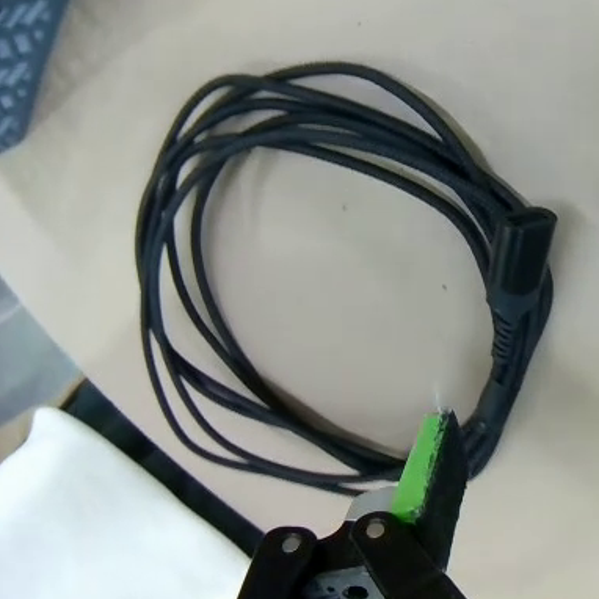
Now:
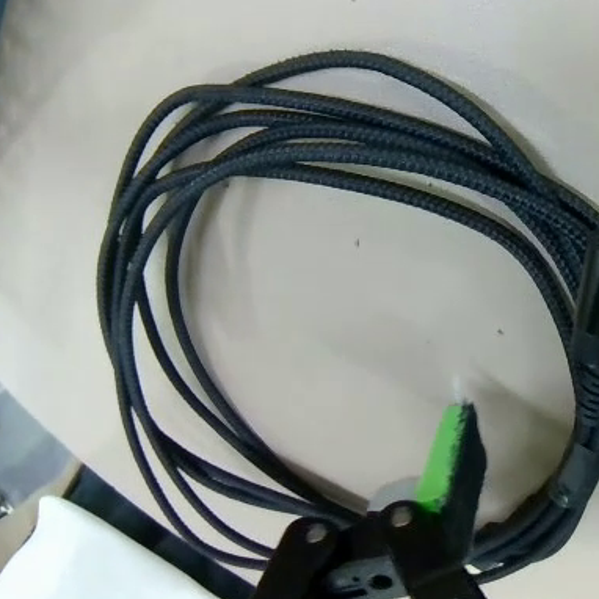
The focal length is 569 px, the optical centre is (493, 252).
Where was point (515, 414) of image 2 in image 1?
[452, 356]
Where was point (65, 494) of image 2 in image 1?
[63, 406]
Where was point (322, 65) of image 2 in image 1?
[330, 71]
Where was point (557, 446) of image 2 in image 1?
[480, 381]
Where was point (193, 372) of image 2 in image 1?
[204, 302]
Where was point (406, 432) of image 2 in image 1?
[367, 363]
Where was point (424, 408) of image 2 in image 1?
[382, 344]
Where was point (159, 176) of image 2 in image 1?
[196, 140]
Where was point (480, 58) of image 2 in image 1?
[446, 79]
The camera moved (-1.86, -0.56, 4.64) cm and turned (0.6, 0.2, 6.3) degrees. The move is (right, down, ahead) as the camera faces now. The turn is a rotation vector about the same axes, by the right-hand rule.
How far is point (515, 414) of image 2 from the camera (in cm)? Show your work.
Same point in image 1: (452, 356)
Lens distortion: small
Corrected for the turn = (452, 356) rotated by (-0.6, -0.2, -6.3) degrees = (462, 366)
Shift in x = 462 - 515 = -53 px
Pixels from centre = 462 - 493 = -31 px
Depth = (focal length * move right - pixels from centre * move ahead) / shift = (569 * (-1.86) - (-31) * 4.64) / (-53) = (-1058.34 - (-143.84)) / (-53) = -914.5 / (-53) = 17.3 cm
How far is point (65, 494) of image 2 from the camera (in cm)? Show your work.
Same point in image 1: (63, 406)
Lens distortion: too large to triangulate
Depth by eye ~ 24.2 cm
